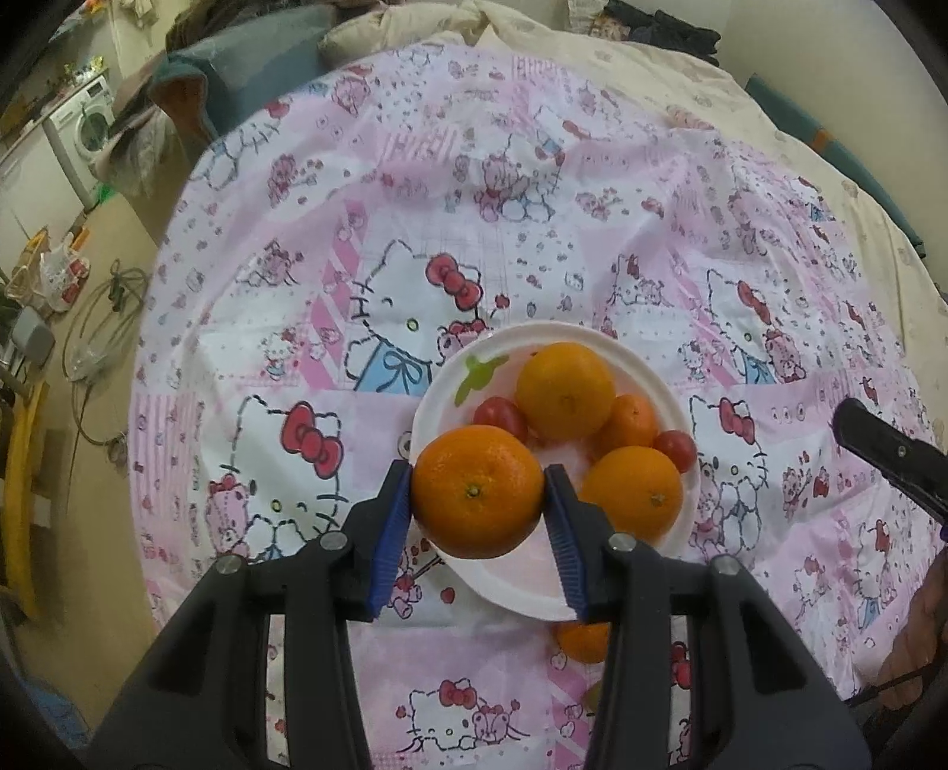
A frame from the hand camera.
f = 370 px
width of the large orange at (475, 480)?
(A) 0.028 metres
(B) 0.040 metres
(B)

Which is more close to camera, the small orange at (637, 485) or the large orange at (475, 480)?
(A) the small orange
(B) the large orange
(B)

